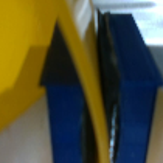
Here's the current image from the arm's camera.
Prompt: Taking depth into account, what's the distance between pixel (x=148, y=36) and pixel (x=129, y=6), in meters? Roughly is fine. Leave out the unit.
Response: 0.02

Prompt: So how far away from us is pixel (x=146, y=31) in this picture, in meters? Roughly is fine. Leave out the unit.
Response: 0.14

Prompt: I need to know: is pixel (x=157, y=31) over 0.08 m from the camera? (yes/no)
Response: yes

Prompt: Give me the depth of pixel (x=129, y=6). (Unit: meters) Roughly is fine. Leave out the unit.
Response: 0.13

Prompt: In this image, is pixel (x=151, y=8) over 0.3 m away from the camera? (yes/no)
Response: no

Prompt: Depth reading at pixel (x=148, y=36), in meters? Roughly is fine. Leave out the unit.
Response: 0.14

